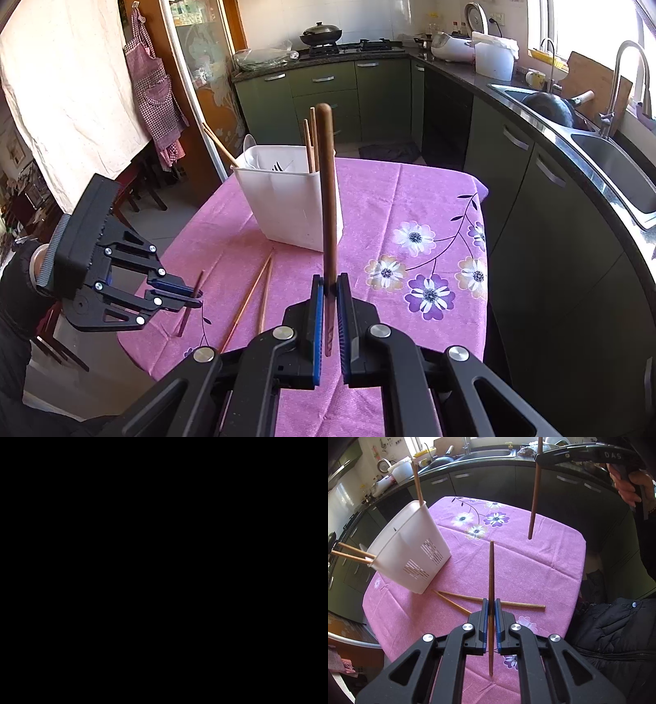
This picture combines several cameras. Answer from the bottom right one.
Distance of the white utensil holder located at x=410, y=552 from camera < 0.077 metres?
No.
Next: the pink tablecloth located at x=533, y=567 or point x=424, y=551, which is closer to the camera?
It looks like point x=424, y=551 is nearer.
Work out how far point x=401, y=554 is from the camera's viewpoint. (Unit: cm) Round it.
Point x=401, y=554 sits about 17 centimetres away.
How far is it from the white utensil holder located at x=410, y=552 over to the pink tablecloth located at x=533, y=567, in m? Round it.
0.25 metres or so.
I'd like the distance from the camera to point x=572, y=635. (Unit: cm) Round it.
About 26 centimetres.
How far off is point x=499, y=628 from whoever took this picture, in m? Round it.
Roughly 0.08 metres.
